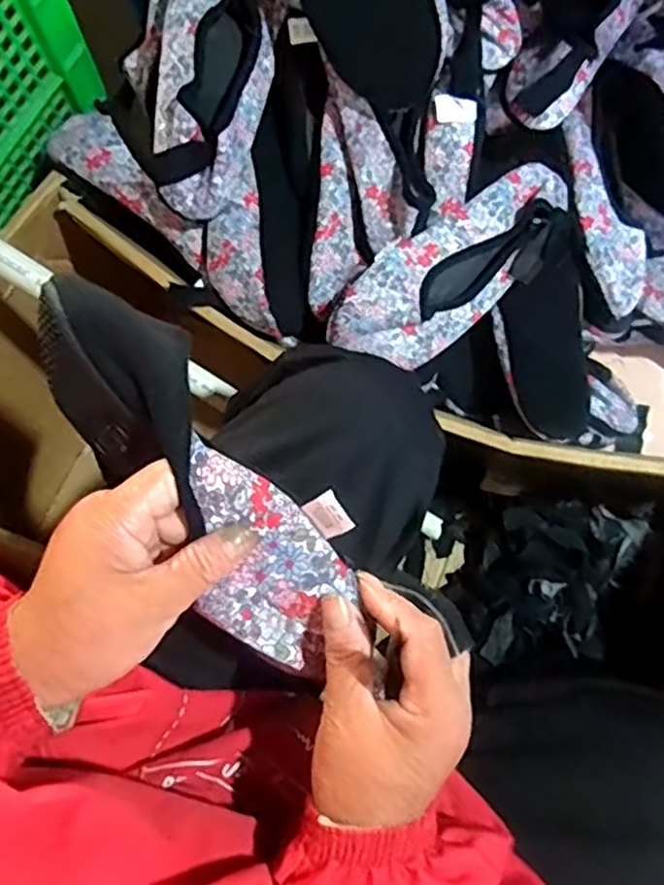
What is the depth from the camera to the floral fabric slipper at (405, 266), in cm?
62.7
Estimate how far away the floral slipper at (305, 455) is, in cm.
35.2
